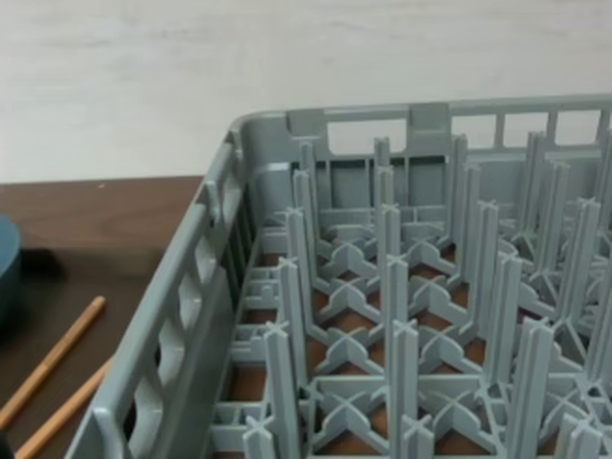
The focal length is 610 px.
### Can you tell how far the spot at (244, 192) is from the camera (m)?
about 0.452 m

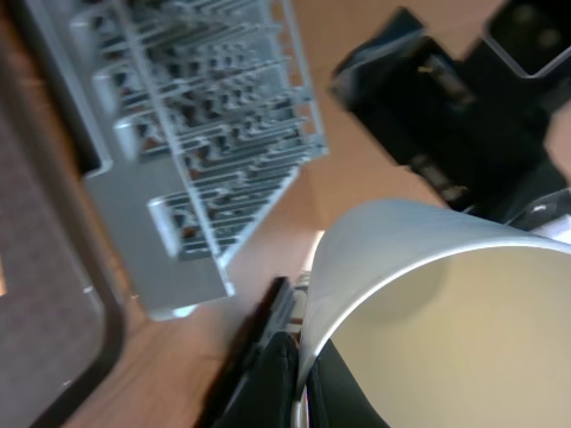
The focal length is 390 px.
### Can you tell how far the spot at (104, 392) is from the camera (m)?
about 0.330 m

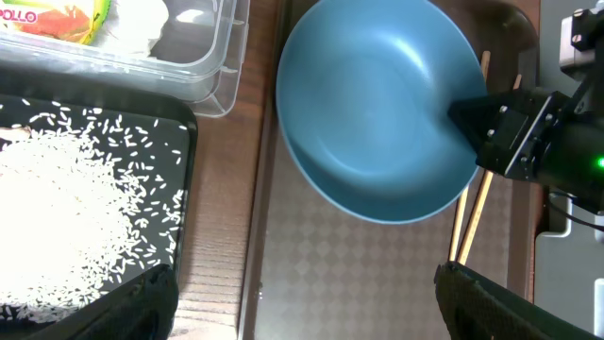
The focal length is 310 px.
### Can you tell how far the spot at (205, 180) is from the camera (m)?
about 0.264 m

